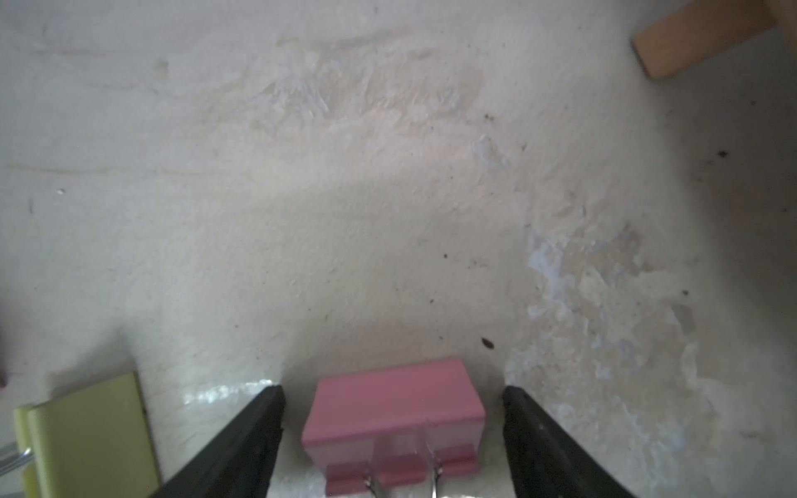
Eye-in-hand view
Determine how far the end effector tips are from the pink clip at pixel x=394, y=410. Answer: 1.4 centimeters in a straight line.
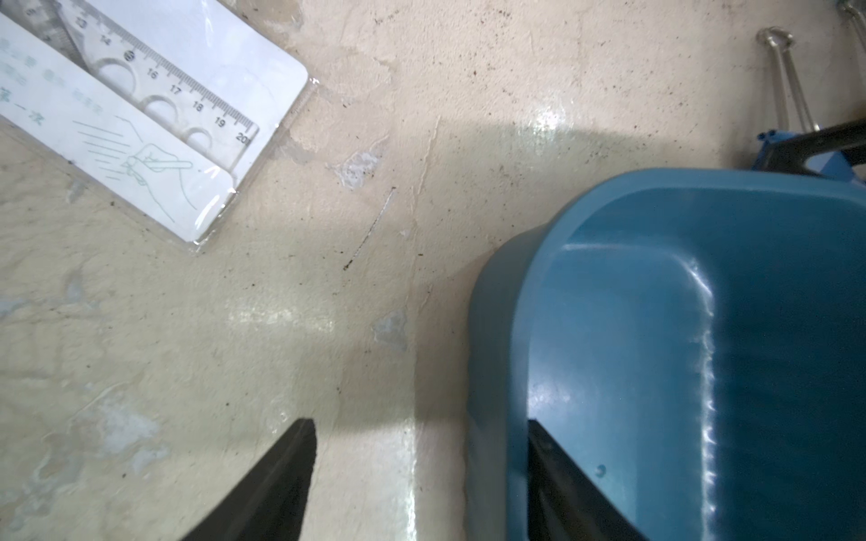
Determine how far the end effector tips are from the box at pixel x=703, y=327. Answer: 15.9 centimeters in a straight line.
